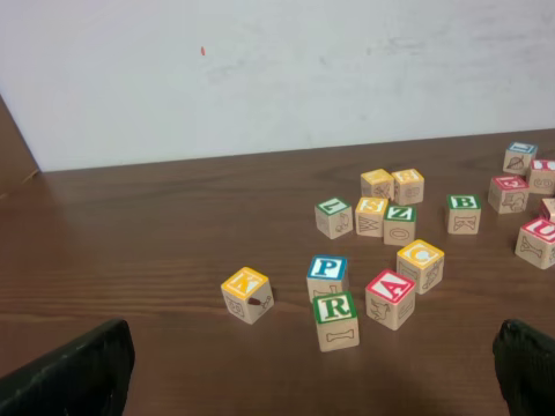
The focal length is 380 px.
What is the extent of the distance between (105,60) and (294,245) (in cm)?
42.9

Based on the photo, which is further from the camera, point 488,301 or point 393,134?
point 393,134

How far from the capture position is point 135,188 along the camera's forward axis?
1.924 feet

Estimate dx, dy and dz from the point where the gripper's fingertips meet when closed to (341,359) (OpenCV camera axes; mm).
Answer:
(40, 78, 177)

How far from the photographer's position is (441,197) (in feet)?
1.421

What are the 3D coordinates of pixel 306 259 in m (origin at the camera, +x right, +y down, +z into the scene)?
(0.030, 0.051, 0.376)

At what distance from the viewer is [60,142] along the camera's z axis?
2.224 ft

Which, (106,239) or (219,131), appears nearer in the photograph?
(106,239)

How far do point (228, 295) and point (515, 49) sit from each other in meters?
0.514

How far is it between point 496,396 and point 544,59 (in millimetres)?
494

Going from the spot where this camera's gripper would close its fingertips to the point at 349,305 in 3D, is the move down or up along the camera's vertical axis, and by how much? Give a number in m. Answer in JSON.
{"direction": "down", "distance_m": 0.039}

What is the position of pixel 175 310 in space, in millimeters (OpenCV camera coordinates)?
(-91, 92, 346)

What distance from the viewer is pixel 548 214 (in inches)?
13.02

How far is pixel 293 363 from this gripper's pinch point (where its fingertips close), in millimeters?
199

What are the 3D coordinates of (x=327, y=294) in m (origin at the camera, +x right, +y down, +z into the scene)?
(0.042, 0.072, 0.310)

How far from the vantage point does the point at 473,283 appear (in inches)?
12.22

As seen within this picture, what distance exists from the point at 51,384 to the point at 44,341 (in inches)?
12.78

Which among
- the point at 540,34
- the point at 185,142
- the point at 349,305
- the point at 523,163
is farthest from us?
the point at 185,142

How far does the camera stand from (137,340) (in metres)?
0.323

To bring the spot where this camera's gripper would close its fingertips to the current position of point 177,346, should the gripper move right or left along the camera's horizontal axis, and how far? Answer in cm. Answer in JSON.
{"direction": "left", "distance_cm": 8.8}

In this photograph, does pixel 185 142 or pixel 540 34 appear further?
pixel 185 142

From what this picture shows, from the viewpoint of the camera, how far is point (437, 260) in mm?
302

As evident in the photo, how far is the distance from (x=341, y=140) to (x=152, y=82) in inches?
12.21

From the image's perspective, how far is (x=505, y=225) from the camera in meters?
0.367

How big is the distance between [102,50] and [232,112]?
0.691 ft

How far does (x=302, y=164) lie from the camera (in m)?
0.570

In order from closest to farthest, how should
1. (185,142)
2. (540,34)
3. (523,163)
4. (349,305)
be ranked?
1. (349,305)
2. (523,163)
3. (540,34)
4. (185,142)
